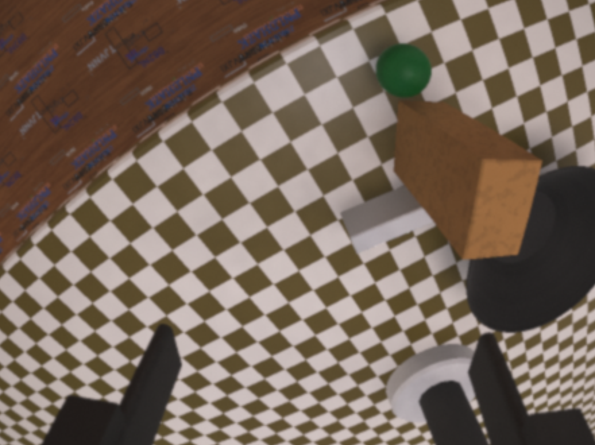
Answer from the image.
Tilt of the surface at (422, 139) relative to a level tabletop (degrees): 90
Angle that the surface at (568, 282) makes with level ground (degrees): 51
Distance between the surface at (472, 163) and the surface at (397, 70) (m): 0.067
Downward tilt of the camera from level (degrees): 61
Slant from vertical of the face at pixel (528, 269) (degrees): 44
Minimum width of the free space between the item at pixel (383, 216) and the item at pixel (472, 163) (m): 0.005
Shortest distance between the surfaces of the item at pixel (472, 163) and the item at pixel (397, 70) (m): 0.005
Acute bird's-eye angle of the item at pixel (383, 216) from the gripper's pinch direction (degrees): 22
